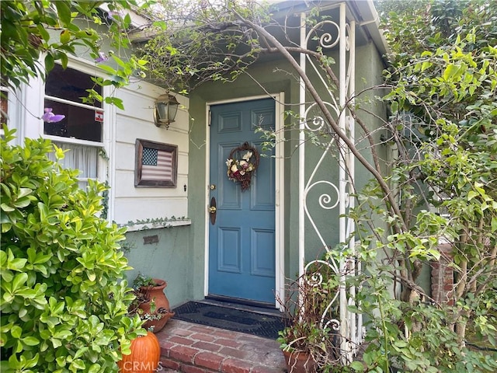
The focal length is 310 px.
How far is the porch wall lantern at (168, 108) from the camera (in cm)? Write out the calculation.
Endpoints: (167, 92), (167, 128)
True size ≈ 37.6 cm
Apparent size = 128 − 92 = 36 px
Distance = focal length × true size ÷ apparent size = 310 × 37.6 ÷ 36 = 323.8 cm
